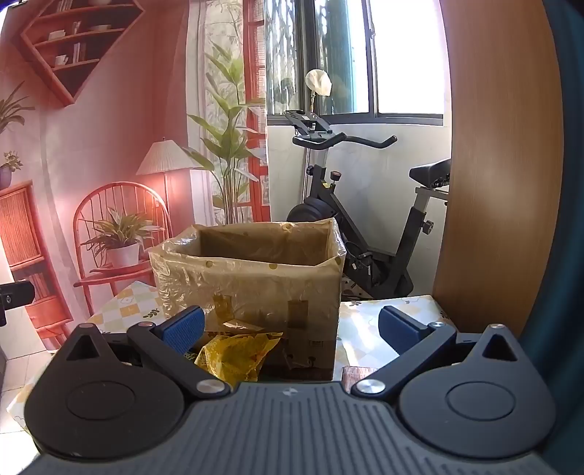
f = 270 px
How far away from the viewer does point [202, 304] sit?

15.5 in

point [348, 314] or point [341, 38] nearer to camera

point [348, 314]

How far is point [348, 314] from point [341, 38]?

72.3 in

